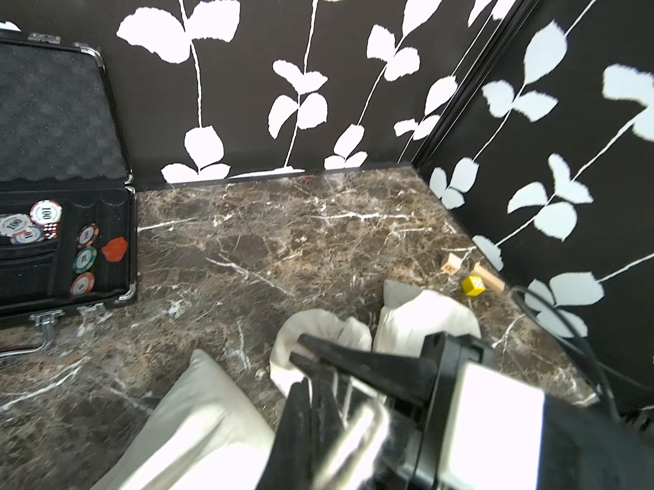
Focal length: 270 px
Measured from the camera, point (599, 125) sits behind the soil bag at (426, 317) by 5 inches.
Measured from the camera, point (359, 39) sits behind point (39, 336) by 7 inches.
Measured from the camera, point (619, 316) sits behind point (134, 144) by 5 inches.
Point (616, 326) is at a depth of 24 inches.
